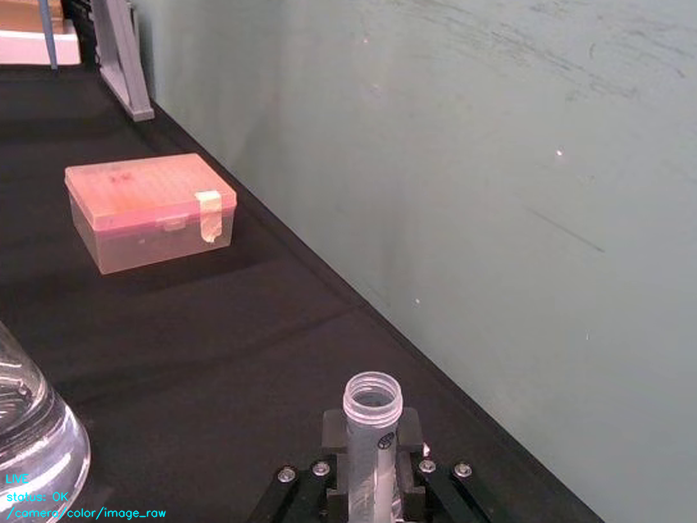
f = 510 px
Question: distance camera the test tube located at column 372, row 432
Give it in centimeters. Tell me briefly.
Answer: 14.8 centimeters, roughly.

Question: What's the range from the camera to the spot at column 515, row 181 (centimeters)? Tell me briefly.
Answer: About 69.3 centimeters.

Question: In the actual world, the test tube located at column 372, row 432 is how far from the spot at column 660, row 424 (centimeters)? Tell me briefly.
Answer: Somewhere around 63.0 centimeters.

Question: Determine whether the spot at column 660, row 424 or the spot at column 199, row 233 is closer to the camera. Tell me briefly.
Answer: Looks like the spot at column 199, row 233.

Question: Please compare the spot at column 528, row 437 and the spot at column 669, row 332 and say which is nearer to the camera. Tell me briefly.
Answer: The spot at column 669, row 332, it seems.

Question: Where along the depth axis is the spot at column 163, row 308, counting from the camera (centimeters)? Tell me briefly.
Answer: Approximately 38.0 centimeters.

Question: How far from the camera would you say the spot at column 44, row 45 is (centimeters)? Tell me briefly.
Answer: 148.0 centimeters, roughly.

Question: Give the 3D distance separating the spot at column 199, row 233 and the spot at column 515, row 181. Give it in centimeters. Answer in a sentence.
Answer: They're about 45.4 centimeters apart.

